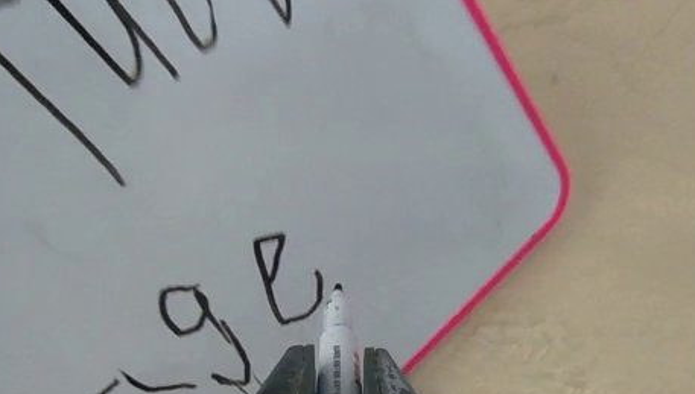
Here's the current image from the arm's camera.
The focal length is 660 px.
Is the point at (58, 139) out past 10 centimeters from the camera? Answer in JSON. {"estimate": true}
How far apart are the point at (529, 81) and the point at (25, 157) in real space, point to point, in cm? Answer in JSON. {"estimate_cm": 28}
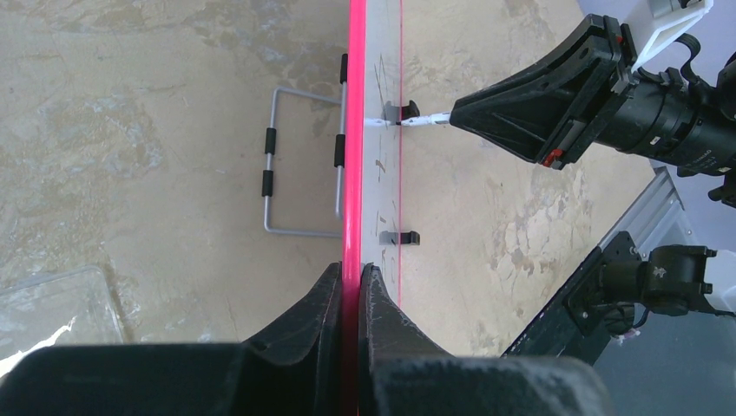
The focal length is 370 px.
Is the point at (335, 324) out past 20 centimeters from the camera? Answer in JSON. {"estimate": false}
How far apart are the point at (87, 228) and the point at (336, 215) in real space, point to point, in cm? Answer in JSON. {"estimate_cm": 22}
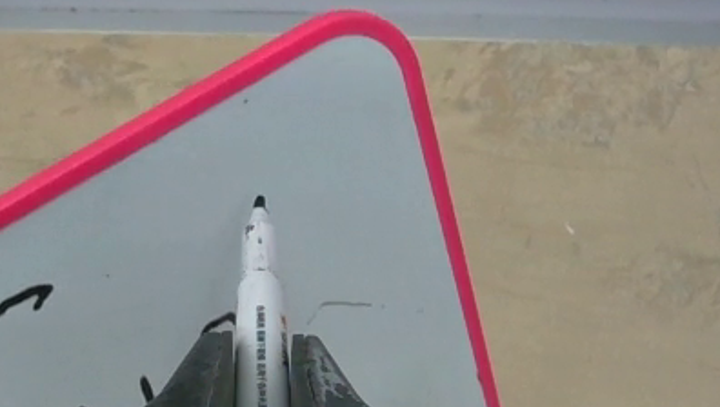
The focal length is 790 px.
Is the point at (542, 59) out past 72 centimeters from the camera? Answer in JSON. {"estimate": false}
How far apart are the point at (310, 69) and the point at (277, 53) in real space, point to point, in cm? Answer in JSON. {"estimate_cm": 1}
